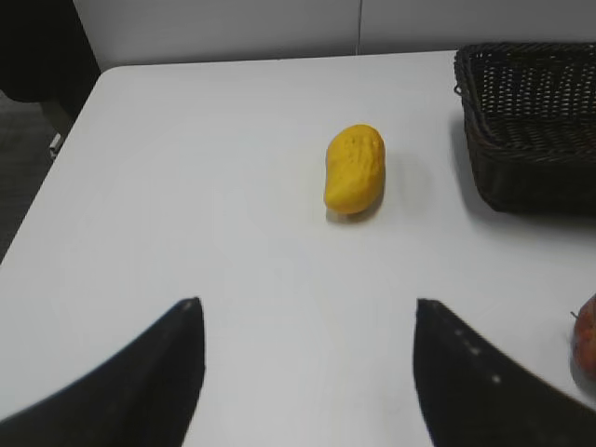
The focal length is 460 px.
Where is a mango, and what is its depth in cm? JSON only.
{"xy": [354, 169], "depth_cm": 44.2}
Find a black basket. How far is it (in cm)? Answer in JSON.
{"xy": [531, 120], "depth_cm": 53.6}
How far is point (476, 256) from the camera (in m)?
0.429
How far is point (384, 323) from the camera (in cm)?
38.8
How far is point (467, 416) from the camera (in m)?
0.087
